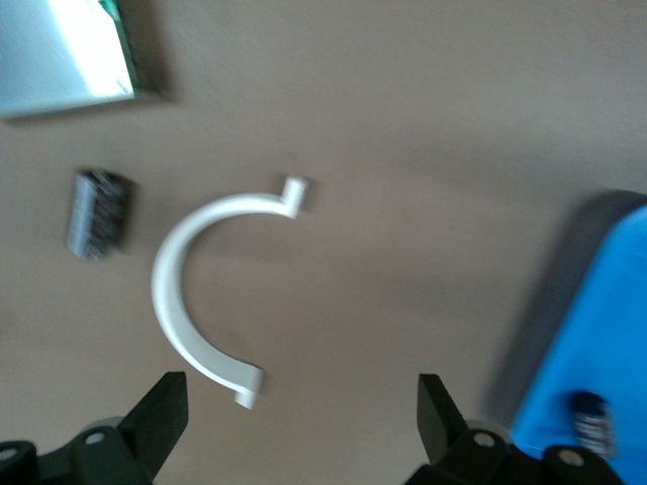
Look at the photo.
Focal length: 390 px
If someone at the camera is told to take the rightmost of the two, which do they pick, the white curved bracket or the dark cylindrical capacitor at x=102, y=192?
The white curved bracket.
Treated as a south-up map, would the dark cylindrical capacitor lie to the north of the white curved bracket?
No.
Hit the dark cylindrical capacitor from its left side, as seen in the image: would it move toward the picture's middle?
Yes.
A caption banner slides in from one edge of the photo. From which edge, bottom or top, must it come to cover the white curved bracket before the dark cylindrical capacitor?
Bottom.
